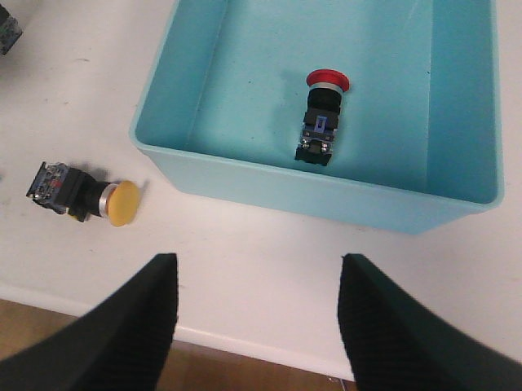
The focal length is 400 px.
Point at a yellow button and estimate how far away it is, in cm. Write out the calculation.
Location: (124, 199)
Edge pixels: (115, 226), (130, 181)
Apparent size = sqrt((130 - 115)^2 + (226 - 181)^2) = 47 px
True size: about 3.9 cm
Depth = focal length * true size / apparent size = 400 * 3.9 / 47 = 33.2 cm
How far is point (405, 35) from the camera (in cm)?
42.7
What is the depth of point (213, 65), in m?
0.414
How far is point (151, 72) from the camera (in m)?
0.290
